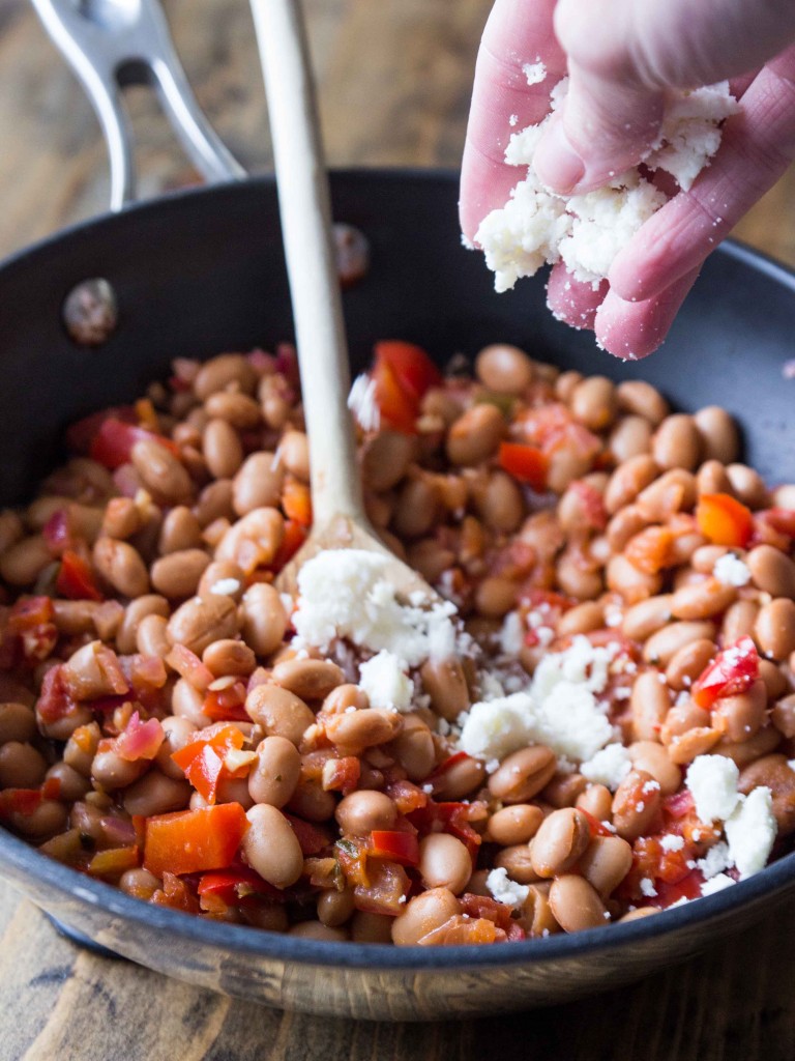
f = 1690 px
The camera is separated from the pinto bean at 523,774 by 0.282 m.
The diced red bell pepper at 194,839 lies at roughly 0.266 m from the camera.
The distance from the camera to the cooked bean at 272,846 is 0.263 m.
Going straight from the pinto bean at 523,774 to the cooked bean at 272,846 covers 0.045 m.
